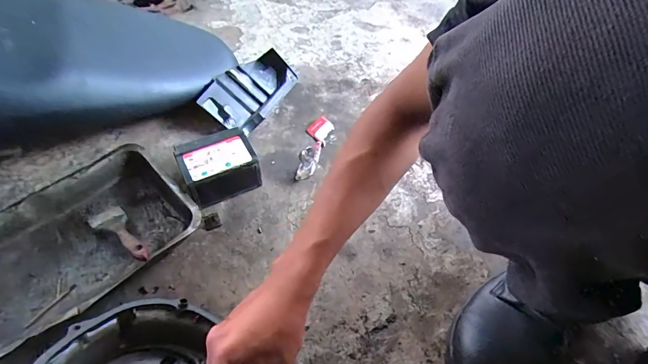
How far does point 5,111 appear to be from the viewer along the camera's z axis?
60.3 cm

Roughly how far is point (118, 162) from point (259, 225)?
237 millimetres

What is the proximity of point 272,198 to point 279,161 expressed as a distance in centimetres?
7.9

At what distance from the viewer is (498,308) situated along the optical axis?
427 millimetres

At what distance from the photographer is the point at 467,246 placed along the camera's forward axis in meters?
0.53

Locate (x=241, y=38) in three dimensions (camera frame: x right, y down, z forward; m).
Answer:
(-0.195, -0.341, 0.848)

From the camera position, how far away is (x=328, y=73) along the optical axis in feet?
2.55

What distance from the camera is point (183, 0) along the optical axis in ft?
3.11

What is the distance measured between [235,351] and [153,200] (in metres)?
0.34

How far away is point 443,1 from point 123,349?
3.467 ft

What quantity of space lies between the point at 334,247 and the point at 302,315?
0.07 metres

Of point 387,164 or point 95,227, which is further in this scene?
point 95,227

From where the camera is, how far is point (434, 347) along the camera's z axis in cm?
44.4

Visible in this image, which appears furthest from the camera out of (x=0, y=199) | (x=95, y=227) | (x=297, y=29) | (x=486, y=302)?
(x=297, y=29)

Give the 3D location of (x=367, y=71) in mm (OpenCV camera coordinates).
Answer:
(97, -245, 789)

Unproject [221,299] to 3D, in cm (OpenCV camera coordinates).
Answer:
(-13.5, 15.5, 47.1)

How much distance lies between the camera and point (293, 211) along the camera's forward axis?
0.56 m

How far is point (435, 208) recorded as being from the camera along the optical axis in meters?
0.57

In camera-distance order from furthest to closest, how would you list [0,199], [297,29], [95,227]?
[297,29]
[0,199]
[95,227]

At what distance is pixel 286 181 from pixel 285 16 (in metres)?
0.54

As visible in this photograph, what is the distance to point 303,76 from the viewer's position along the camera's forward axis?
760 millimetres
